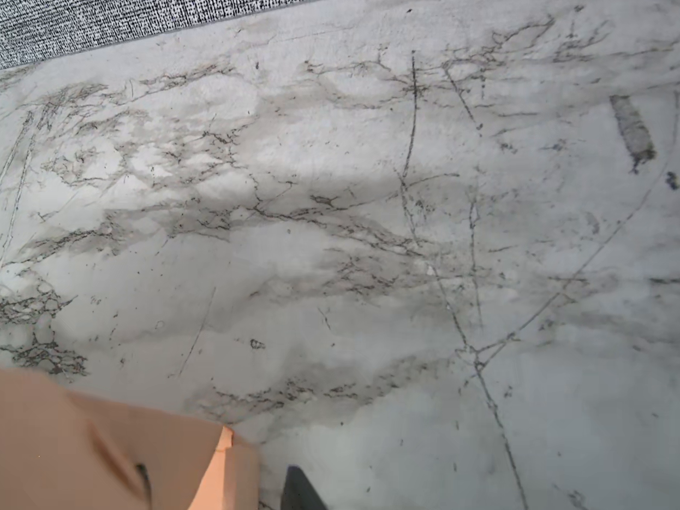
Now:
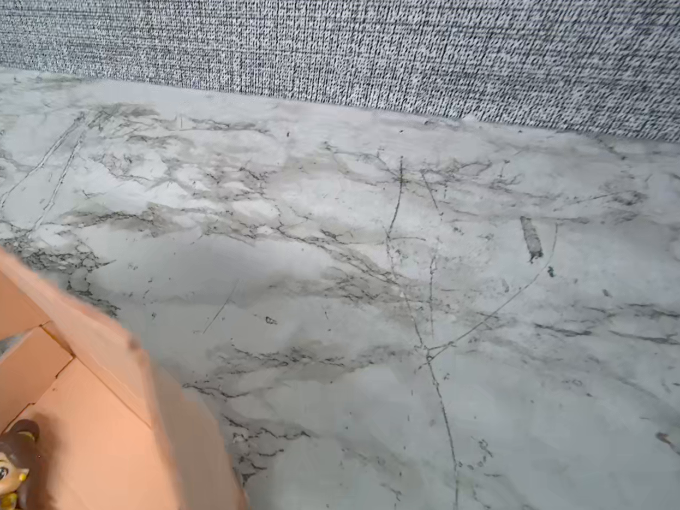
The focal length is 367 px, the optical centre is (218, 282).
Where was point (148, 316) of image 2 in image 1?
[117, 364]
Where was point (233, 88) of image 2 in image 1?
[190, 20]
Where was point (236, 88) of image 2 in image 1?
[193, 18]
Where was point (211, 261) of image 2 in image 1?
[180, 273]
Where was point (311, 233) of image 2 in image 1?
[298, 204]
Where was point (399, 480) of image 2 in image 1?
out of view
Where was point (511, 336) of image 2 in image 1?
[610, 308]
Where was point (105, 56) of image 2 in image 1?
[43, 31]
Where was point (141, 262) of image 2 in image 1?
[104, 291]
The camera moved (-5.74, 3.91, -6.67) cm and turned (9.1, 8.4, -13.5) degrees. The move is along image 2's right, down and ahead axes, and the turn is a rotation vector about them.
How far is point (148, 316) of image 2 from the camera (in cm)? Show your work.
Same point in image 1: (117, 364)
Lens distortion: small
Without the rotation = (117, 364) rotated by (-9.1, -8.4, 13.5) degrees = (24, 398)
Parallax in x = 24 - 148 = -124 px
Pixels from centre = 24 - 218 = -194 px
Depth = (focal length * move right - pixels from centre * move ahead) / parallax = (367 * (-5.74) - (-194) * (-6.67)) / (-124) = (-2106.58 - 1293.98) / (-124) = -3400.56 / (-124) = 27.4 cm
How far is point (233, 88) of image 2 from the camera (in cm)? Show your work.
Same point in image 1: (190, 20)
Lens distortion: small, but non-square pixels can throw off triangulation
Estimated depth ~ 48.4 cm
